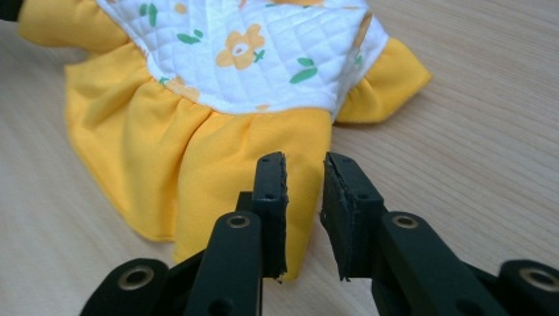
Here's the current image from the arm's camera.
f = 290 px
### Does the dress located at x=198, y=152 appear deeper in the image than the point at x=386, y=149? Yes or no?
No.

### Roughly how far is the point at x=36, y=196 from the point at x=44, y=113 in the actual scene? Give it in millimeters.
71 millimeters.

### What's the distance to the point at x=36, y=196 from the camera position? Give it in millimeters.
170 millimeters.

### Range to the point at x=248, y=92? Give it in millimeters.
137 millimeters.

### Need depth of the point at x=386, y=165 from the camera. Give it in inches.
6.0 inches.

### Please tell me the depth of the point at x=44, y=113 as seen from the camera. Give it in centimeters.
20.7 centimeters.

